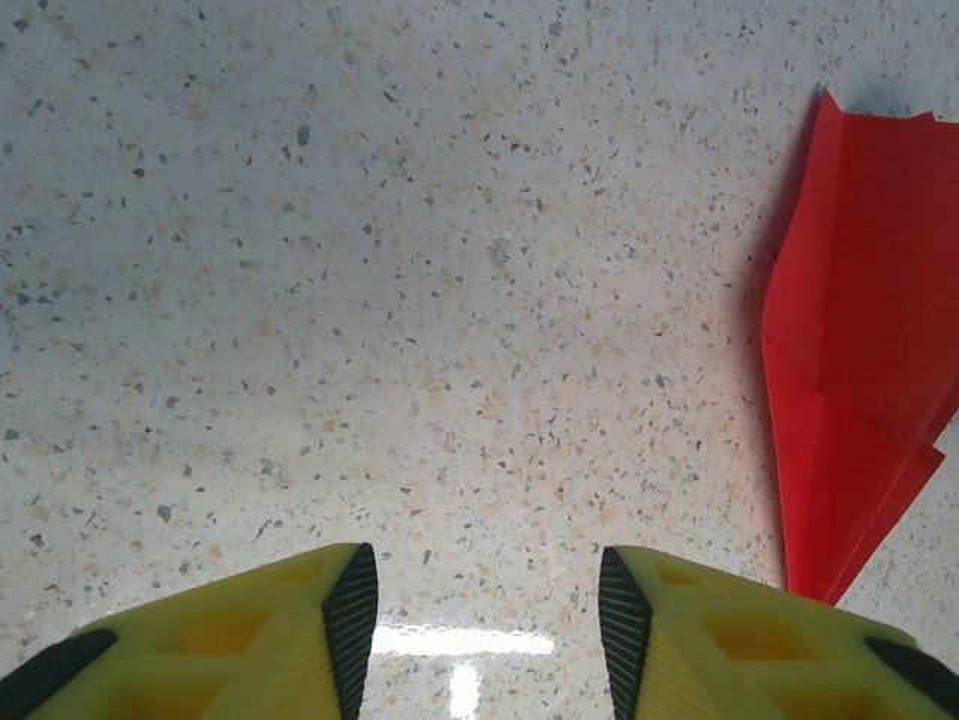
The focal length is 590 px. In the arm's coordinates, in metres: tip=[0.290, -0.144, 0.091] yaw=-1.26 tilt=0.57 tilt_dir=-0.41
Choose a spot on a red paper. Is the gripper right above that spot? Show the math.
Red paper: pixel (860, 314)
Going straight down, the gripper lands at: (379, 464)
Gap right in the image ~ 0.178 m
Gap up in the image ~ 0.044 m
Image right, in the arm's axes = (cos(yaw), sin(yaw)) = (cos(-1.26), sin(-1.26)) = (0.306, -0.952)
Image up, in the arm's axes = (-sin(yaw), cos(yaw)) = (0.952, 0.306)
Move = gap right * image right + gap up * image up = 0.178 * (0.306, -0.952) + 0.044 * (0.952, 0.306) = (0.096, -0.156) m
New position = tip + move = (0.290, -0.144) + (0.096, -0.156) = (0.386, -0.300) m
Length of the move = sqrt(0.096**2 + (-0.156)**2) = 0.183 m
Lined up (within 0.02 m)? 0.183 >= 0.02, so no
